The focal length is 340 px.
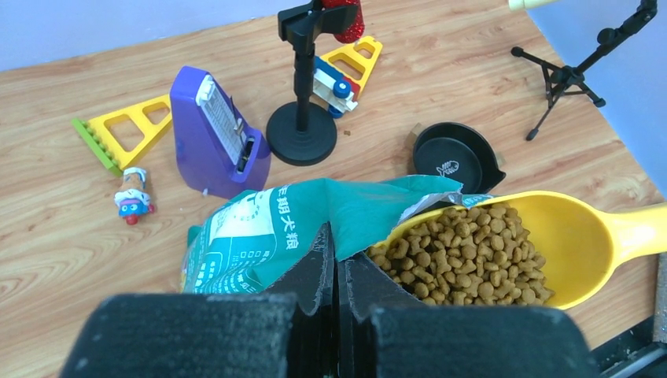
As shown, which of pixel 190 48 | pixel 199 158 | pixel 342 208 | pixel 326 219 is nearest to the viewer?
pixel 342 208

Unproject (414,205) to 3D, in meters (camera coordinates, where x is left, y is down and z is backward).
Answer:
(-0.029, 0.005, -0.132)

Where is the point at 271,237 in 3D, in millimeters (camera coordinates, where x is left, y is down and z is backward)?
(34, 23, -171)

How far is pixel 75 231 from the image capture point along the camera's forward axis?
1.466 feet

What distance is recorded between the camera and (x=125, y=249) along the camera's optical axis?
447 mm

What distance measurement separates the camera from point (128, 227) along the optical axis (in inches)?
17.98

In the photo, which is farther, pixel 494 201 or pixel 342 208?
pixel 494 201

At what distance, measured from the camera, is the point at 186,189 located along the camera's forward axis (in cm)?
48.5

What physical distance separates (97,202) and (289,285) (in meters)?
0.498

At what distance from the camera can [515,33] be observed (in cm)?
67.5

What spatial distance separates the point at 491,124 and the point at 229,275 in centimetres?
54.9

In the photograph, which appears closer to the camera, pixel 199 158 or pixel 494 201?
pixel 494 201

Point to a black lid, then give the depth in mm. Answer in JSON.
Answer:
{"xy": [451, 161], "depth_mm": 523}

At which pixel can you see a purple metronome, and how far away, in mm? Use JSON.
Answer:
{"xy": [219, 131], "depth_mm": 372}

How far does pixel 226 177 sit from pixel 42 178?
27.1 cm

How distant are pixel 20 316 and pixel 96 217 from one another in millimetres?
137

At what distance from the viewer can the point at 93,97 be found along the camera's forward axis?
0.519 metres

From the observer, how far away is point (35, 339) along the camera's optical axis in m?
0.400

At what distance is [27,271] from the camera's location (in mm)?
423
